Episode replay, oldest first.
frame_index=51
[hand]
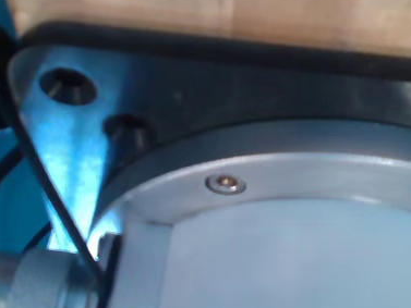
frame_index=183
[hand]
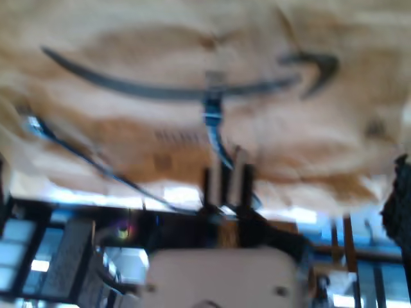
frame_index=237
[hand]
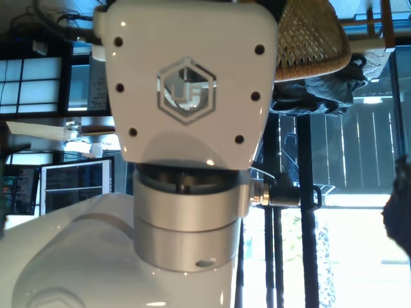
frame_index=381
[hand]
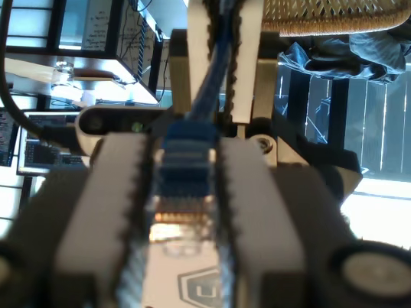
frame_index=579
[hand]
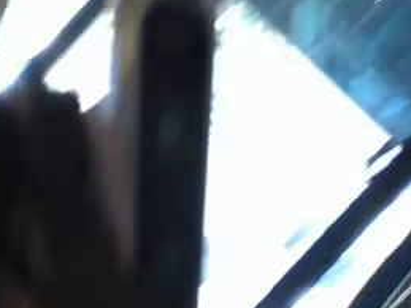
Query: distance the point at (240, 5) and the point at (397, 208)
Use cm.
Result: 71.0
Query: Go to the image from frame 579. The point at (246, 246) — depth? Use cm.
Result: 270.4
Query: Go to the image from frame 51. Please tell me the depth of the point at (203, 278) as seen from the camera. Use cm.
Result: 13.3
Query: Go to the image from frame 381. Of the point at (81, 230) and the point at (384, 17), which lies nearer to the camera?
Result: point at (81, 230)
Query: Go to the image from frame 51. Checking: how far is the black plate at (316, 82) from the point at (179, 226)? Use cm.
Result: 4.7
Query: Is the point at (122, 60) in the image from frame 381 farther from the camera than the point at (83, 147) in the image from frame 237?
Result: No.
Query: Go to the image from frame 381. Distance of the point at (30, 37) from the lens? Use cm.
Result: 246.6
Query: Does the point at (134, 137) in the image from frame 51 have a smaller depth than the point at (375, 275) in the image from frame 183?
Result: Yes.
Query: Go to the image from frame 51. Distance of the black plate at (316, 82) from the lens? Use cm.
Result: 12.2
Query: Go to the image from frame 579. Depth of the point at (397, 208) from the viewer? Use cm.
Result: 246.3
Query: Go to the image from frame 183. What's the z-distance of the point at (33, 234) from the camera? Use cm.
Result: 252.2
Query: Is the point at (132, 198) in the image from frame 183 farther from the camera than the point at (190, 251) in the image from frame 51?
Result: Yes.
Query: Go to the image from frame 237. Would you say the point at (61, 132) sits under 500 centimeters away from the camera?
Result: Yes.
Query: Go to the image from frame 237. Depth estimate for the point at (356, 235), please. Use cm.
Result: 261.3
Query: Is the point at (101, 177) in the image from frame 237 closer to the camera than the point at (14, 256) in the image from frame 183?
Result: Yes.
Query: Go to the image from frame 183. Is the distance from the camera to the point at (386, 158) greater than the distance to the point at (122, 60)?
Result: Yes.
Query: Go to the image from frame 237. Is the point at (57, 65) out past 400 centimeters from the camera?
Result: No.
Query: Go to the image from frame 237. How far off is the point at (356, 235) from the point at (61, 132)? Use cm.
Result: 195.4
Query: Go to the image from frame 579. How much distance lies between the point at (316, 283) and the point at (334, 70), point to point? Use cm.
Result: 61.9
